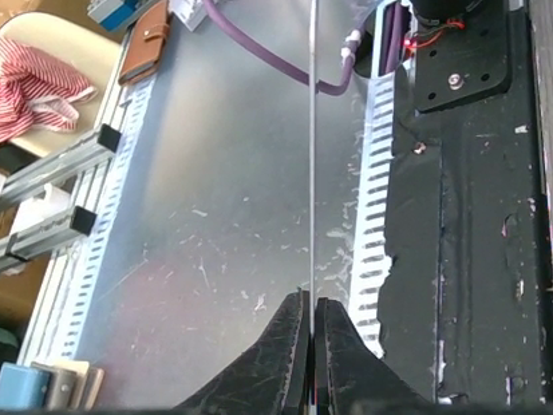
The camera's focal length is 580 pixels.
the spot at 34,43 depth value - 64.0in
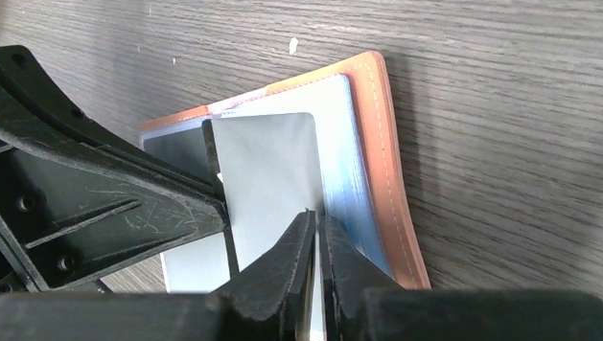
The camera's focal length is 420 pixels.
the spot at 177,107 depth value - 8.5in
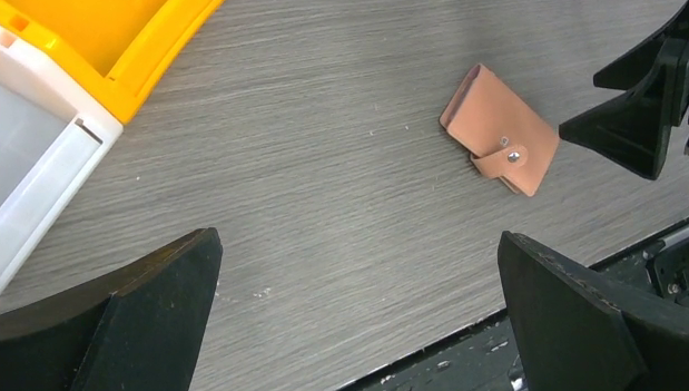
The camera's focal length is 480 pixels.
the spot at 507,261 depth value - 5.5in
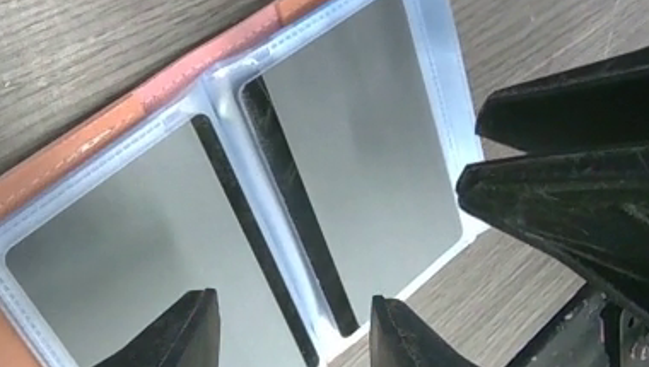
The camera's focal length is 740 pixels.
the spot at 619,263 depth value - 6.9in
